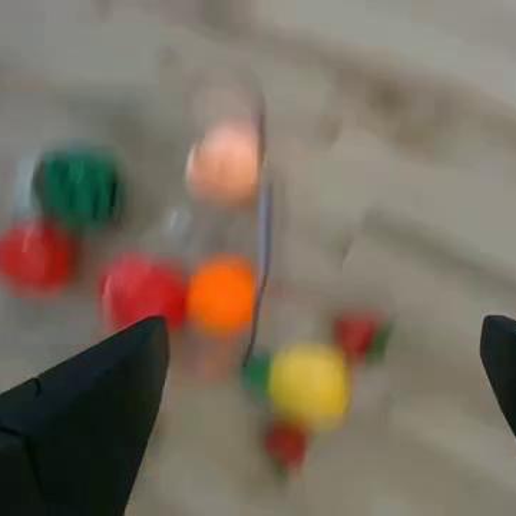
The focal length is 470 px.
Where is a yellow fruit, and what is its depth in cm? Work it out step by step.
Location: (307, 381)
Endpoints: (308, 343), (308, 426)
Size in pixels = 426 - 343 = 83 px
True size ≈ 5.4 cm
Depth = focal length · true size / size in pixels = 470 · 5.4 / 83 = 30.6 cm
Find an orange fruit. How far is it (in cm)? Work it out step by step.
Location: (221, 285)
Endpoints: (188, 295), (254, 295)
Size in pixels = 254 - 188 = 66 px
True size ≈ 4.6 cm
Depth = focal length · true size / size in pixels = 470 · 4.6 / 66 = 32.8 cm
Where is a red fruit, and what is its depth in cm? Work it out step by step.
Location: (285, 437)
Endpoints: (265, 435), (304, 454)
Size in pixels = √((304 - 265)² + (454 - 435)²) = 43 px
True size ≈ 3.0 cm
Depth = focal length · true size / size in pixels = 470 · 3.0 / 43 = 32.8 cm
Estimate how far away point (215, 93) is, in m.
0.365
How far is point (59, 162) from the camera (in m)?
0.325
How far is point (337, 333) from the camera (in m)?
0.334
